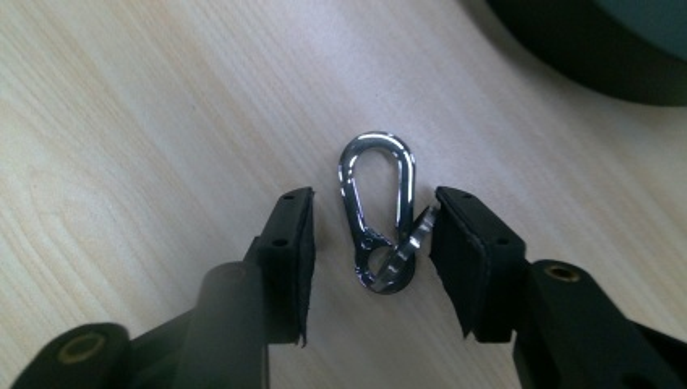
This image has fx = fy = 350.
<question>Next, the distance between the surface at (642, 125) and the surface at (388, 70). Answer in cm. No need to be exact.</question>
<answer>8 cm.</answer>
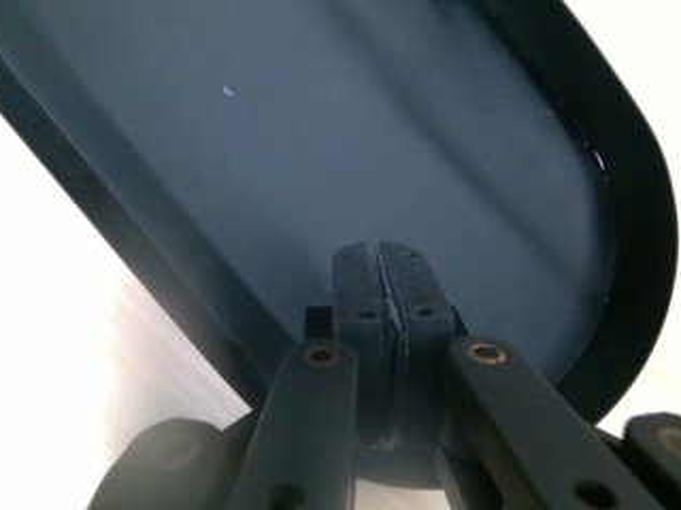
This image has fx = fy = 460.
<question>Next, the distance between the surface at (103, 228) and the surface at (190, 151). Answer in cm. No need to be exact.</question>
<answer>4 cm.</answer>
